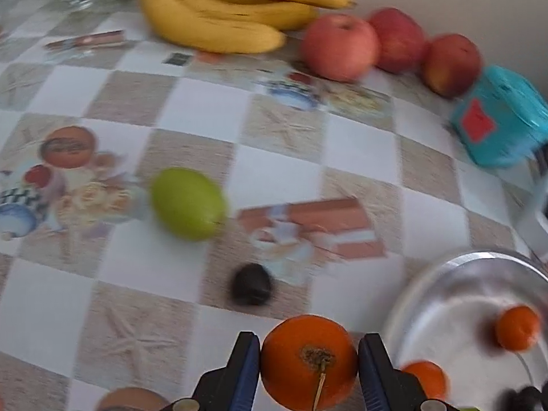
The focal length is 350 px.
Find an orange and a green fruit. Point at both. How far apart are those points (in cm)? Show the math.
Orange: pixel (519, 325), depth ≈ 21.9 cm
Green fruit: pixel (189, 201), depth ≈ 18.6 cm
Gap in the image plane ≈ 23.7 cm
Depth gap = 21.9 - 18.6 = 3.3 cm
Straight-line distance = √(gap in the image plane² + depth gap²) = √(23.7² + 3.3²) = 23.9 cm
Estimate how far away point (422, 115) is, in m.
0.331
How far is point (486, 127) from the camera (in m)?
0.294
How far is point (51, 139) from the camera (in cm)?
21.0
